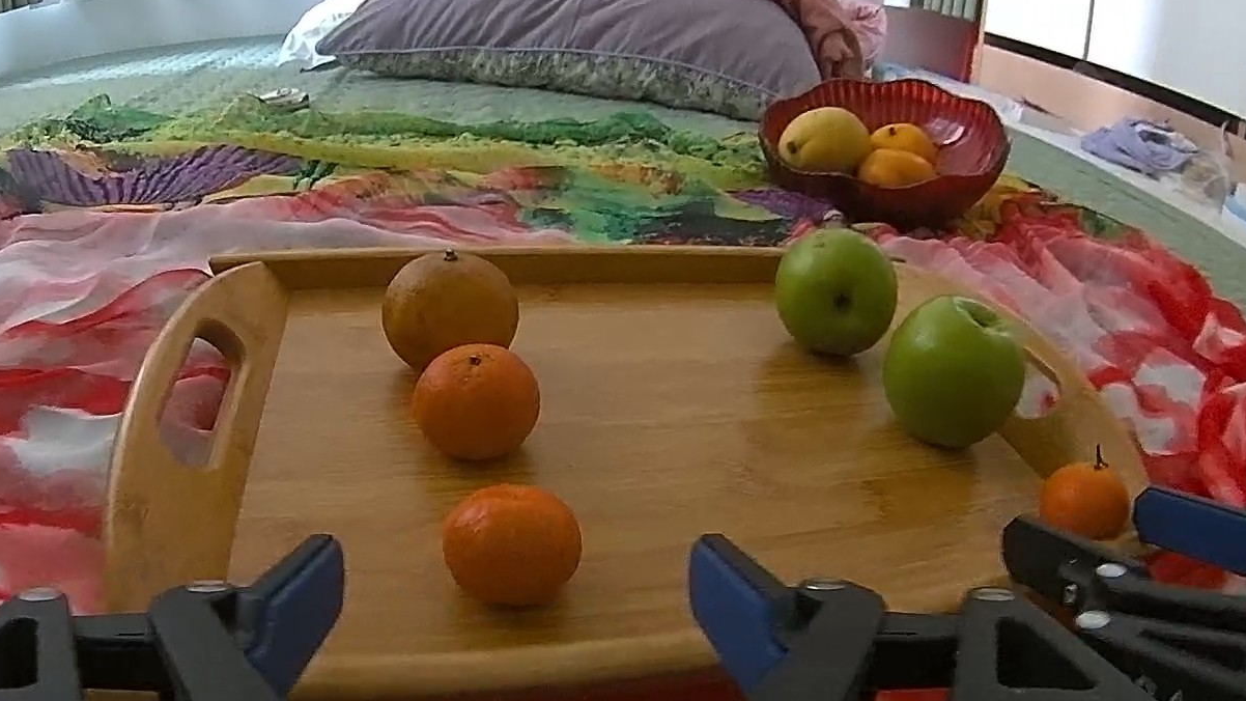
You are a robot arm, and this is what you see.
Can you estimate how far the red bowl at (x=971, y=143) is from the orange at (x=511, y=540) in inches? Format: JSON Answer: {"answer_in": 23}
The wooden tray at (x=689, y=419) and the orange at (x=511, y=540): which of them is farther from the lens? Format: JSON Answer: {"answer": "wooden tray"}
Guess how far the red bowl at (x=971, y=143) is from the lens. (in inches) Format: JSON Answer: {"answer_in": 22}
is the orange at (x=511, y=540) over 1in wide
Format: JSON Answer: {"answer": true}
